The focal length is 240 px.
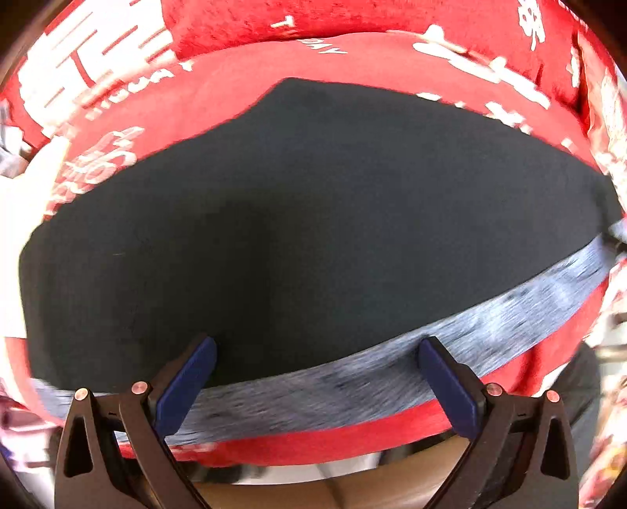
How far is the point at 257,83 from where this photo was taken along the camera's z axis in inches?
7.52

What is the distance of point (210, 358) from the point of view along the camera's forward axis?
98 millimetres

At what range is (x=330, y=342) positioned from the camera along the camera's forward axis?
10.4cm

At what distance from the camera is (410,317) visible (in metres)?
0.105

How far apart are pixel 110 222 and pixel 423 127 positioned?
21.1 cm

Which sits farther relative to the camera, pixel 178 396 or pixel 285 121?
pixel 285 121

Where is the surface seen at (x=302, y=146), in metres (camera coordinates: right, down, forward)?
(-0.006, -0.066, 0.122)

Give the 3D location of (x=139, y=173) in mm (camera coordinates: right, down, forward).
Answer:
(-118, -62, 123)

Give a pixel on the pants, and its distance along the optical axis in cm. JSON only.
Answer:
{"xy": [314, 219], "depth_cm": 11.4}

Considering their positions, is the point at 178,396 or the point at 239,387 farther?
the point at 239,387

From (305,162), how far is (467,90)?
25.3 cm

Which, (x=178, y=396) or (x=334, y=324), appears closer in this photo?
(x=178, y=396)

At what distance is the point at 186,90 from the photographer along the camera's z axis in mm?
224

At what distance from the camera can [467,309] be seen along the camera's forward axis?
10.4 centimetres

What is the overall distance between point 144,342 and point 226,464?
0.278 feet

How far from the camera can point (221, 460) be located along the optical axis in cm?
9.8

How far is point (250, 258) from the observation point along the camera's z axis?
0.365ft
